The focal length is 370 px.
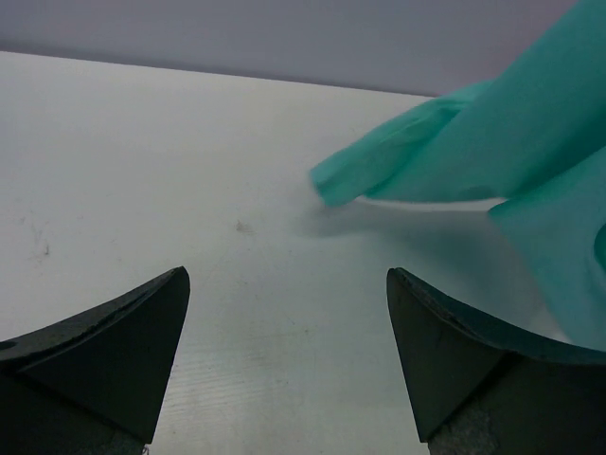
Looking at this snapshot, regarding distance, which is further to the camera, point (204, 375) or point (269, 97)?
point (269, 97)

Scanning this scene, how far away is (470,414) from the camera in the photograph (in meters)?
0.077

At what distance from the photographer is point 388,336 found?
405 millimetres

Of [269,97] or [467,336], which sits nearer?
[467,336]

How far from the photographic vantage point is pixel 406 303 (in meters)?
0.121

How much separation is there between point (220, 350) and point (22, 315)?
17.6cm

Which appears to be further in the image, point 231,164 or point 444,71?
point 444,71

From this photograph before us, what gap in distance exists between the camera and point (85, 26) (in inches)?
18.54

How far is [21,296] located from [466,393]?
383mm

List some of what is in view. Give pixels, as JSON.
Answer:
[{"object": "green cloth", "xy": [492, 142]}]

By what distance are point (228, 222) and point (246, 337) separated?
0.433 ft

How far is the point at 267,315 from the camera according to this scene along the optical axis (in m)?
0.382

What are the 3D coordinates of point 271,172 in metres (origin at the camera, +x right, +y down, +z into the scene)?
(-0.038, -0.075, 0.476)

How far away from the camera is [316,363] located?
1.215ft

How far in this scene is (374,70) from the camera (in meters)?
0.593

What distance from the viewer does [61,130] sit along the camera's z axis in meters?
0.428

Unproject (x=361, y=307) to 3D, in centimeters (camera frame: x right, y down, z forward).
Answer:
(6.7, 8.4, 41.4)

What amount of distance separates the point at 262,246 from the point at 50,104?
30.9 cm
